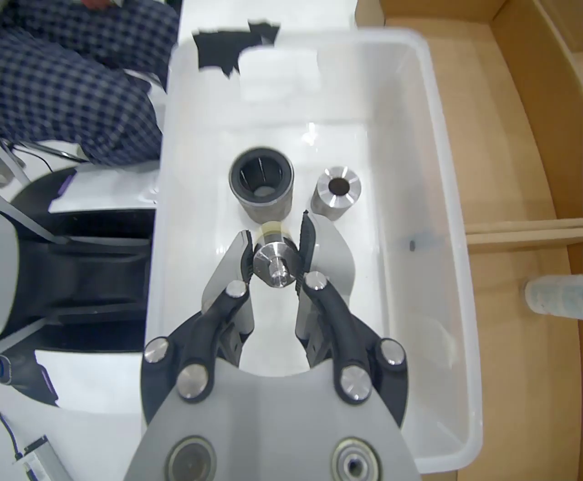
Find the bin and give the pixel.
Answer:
(444, 136)

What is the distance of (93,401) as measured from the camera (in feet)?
1.387

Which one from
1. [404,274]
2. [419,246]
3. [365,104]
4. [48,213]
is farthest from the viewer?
[48,213]

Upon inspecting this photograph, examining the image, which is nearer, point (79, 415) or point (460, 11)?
point (460, 11)

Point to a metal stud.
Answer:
(273,266)

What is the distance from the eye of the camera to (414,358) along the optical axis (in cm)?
17.3

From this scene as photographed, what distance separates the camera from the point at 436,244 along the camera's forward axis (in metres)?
0.144

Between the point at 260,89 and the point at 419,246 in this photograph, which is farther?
the point at 260,89

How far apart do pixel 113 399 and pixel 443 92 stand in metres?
0.772

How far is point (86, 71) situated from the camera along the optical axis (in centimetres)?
34.2

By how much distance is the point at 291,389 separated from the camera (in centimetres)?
5.6

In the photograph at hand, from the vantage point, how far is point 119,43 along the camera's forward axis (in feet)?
1.306

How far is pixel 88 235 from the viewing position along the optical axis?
1.908 ft

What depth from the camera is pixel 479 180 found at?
229 mm

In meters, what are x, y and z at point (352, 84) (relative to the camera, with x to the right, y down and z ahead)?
(0.067, -0.140, 0.201)

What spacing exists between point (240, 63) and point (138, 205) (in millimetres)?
429

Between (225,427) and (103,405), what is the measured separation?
604mm

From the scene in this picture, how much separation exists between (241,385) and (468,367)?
0.137 metres

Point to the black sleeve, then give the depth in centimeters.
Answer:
(260, 186), 22.6 centimeters

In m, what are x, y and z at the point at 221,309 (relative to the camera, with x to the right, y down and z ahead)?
(-0.022, 0.029, 0.080)
